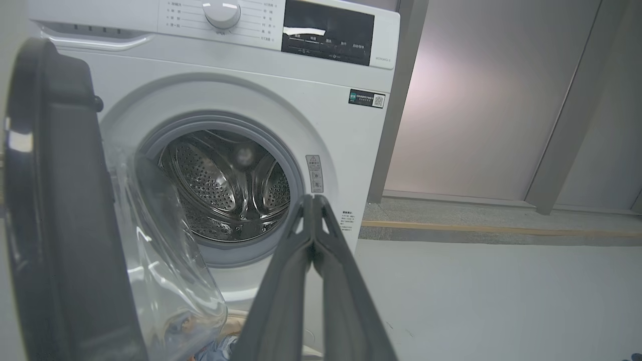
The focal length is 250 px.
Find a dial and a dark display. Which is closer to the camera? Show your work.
Dial: at (221, 13), depth ≈ 36.5 cm
Dark display: at (328, 32), depth ≈ 40.4 cm
Depths: 36.5 < 40.4
Closer: dial
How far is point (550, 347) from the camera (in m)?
0.811
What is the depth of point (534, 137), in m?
1.701
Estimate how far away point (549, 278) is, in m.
1.203
